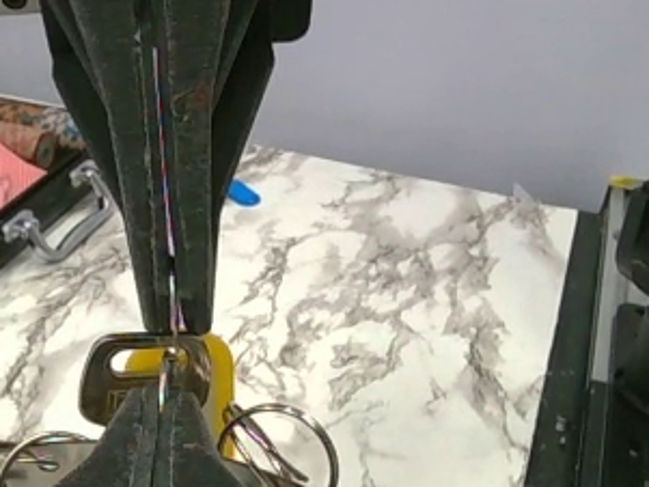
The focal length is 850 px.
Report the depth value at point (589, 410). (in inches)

21.1 inches

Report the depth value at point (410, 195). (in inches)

30.1 inches

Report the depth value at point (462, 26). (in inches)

30.5 inches

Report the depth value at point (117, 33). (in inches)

5.6 inches

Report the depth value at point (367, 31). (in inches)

31.4 inches

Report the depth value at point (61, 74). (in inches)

7.3 inches

